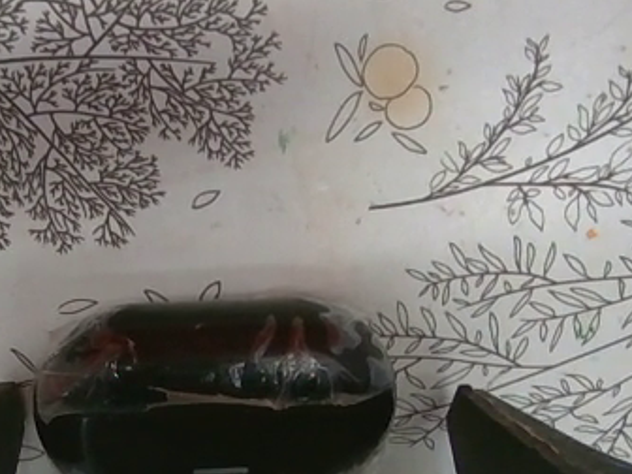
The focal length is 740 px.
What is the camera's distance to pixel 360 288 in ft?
0.492

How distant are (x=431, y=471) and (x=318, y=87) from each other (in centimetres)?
8.7

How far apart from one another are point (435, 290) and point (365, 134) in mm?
35

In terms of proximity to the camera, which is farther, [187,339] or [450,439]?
[450,439]

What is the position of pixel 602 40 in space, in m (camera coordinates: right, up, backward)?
(0.053, 0.036, -0.146)

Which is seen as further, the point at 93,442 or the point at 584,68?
the point at 584,68

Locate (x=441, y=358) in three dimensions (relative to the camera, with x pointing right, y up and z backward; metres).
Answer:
(0.026, -0.026, -0.157)

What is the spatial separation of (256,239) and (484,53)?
54 millimetres

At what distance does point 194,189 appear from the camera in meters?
0.139

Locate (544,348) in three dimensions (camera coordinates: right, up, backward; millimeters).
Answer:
(48, -24, -160)

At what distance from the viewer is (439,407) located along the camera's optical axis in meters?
0.160

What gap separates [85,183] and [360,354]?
5.9cm

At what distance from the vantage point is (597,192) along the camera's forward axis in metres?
0.153

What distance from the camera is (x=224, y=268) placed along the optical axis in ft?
0.473

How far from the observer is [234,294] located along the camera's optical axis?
146 millimetres

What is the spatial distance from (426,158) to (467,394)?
46mm

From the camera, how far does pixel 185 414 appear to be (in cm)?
12.4

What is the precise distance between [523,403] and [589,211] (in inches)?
1.70

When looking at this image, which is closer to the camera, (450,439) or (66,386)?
(66,386)

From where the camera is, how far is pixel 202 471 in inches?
5.01

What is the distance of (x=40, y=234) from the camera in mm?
136
